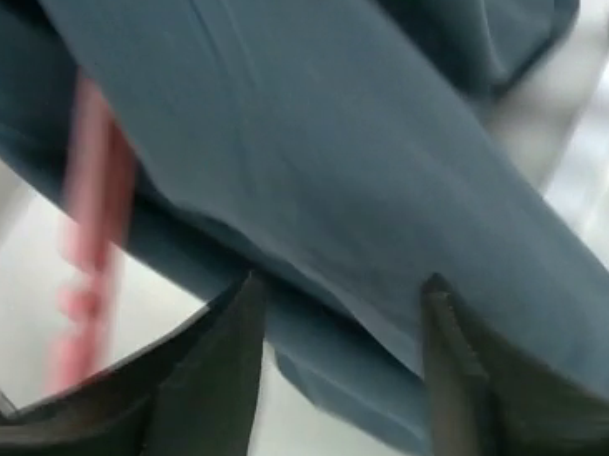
- the surface at <7, 233> vs the surface at <558, 77> closest: the surface at <558, 77>
- the surface at <268, 378> range from camera: 500 mm
- the surface at <503, 380> camera range: 87 mm
- the surface at <558, 77> / the surface at <268, 378> distance: 316 mm
